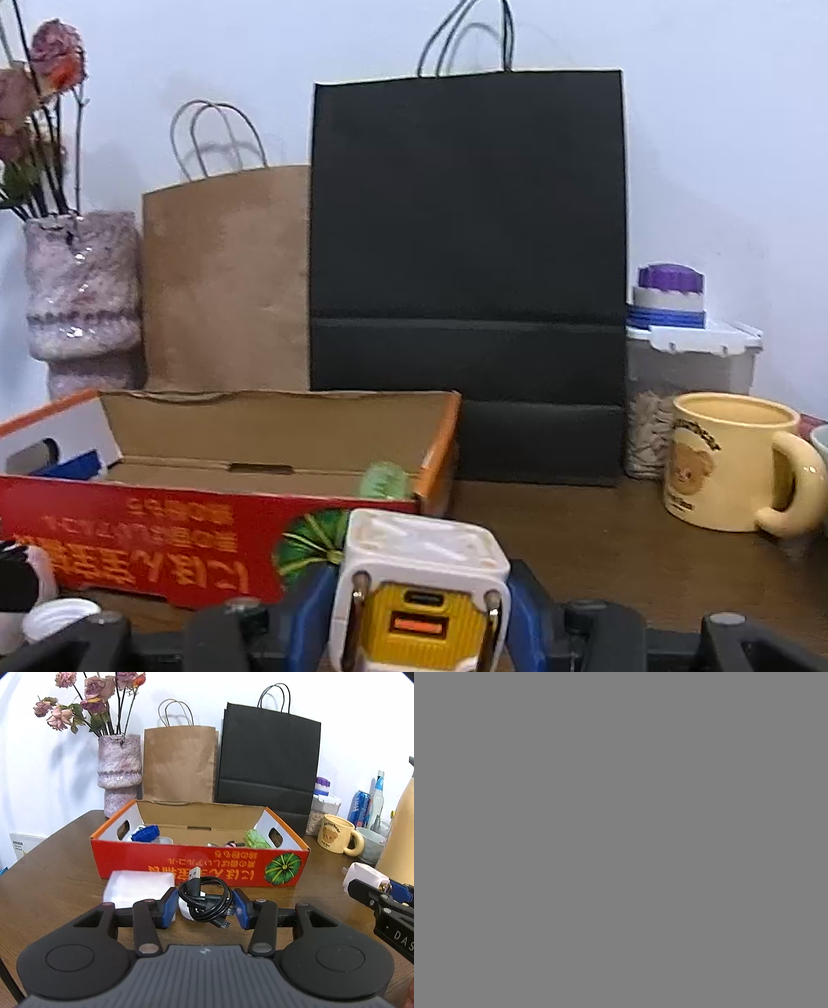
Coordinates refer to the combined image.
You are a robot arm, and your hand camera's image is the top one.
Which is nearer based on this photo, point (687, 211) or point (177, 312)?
point (687, 211)

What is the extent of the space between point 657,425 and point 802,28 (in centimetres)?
43.1

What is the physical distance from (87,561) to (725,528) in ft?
1.30

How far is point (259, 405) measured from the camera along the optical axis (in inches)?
20.21

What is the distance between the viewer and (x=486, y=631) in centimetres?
12.0

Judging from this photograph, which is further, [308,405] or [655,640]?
[308,405]

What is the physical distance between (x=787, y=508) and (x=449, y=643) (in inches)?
14.29

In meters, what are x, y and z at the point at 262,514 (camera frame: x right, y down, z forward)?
(-0.070, 0.080, 0.279)

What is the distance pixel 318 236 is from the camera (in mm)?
514

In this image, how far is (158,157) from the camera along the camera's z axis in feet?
2.17

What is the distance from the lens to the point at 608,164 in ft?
1.49

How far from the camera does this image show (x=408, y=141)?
1.618 feet

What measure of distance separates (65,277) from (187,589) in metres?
0.41

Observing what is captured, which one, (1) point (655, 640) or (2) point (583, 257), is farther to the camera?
(2) point (583, 257)

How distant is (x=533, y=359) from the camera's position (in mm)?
482

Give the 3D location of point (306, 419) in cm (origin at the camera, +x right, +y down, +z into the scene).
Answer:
(-8.7, 6.6, 50.8)

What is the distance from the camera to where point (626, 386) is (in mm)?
481
